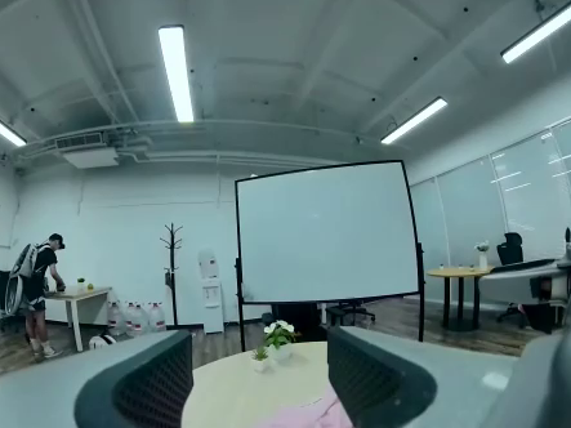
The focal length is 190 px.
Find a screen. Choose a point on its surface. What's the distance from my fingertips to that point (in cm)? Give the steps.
Where the fingertips would meet: pixel (273, 324), depth ≈ 11.0 cm
Screen: pixel (325, 231), depth ≈ 122.0 cm
Forward = object depth − fingertip depth = 122.0 − 11.0 = 111.0 cm
Right of the fingertips ≈ 41.2 cm
Down from the fingertips ≈ -7.9 cm
Total distance = √(forward² + right² + down²) = √(111.0² + 41.2² + (-7.9)²) = 118.7 cm
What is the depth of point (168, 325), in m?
2.73
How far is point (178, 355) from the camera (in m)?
0.07
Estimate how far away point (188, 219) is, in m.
3.11
